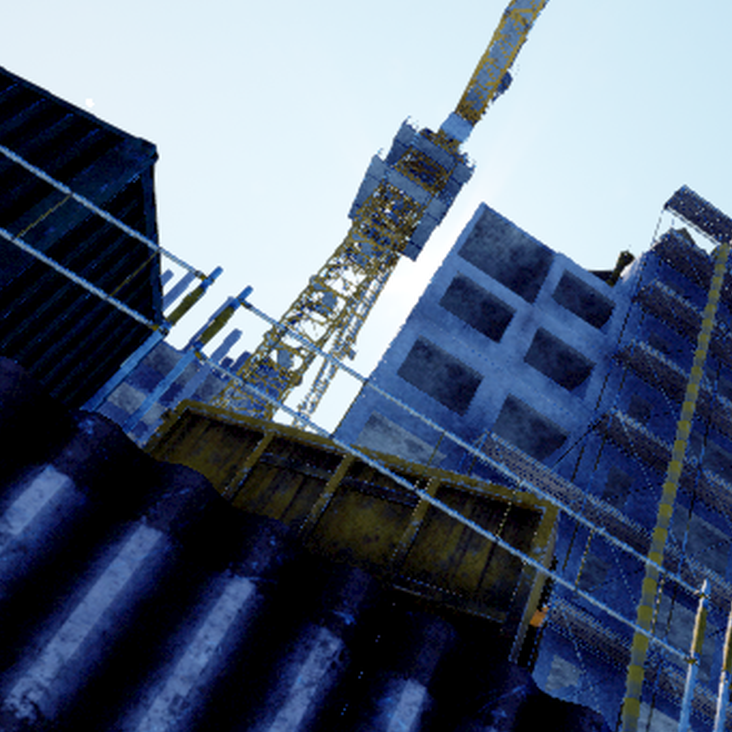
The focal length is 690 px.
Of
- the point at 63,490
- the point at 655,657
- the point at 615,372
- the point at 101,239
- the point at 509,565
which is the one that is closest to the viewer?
the point at 63,490

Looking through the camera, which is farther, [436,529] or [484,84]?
[484,84]

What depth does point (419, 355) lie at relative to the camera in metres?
27.2

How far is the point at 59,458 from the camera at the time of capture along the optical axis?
3.37 metres

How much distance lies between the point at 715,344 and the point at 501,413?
11.2 metres

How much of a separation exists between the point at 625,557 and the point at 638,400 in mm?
7427

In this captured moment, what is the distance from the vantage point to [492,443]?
22542mm

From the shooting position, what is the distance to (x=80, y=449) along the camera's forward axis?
11.2 feet

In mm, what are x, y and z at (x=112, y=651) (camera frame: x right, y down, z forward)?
(-1118, 1285, 3096)

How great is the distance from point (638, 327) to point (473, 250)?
29.3ft

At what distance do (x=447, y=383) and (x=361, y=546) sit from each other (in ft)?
74.0

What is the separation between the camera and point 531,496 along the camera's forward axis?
17.3 feet

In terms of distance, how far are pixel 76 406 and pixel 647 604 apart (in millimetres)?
18392

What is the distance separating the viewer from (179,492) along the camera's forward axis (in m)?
3.46

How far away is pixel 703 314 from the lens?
2927 cm

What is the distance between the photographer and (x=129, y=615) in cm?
317

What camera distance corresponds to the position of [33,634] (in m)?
3.02

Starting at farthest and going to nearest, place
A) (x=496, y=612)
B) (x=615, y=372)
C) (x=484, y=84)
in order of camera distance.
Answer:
1. (x=484, y=84)
2. (x=615, y=372)
3. (x=496, y=612)

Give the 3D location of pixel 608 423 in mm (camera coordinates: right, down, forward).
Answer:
(8843, 2132, 24024)

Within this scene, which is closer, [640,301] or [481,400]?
[481,400]

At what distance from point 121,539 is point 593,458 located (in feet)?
79.5

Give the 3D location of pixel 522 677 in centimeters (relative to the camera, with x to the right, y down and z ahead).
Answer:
(84, 167, 348)

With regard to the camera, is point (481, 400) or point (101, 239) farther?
point (481, 400)
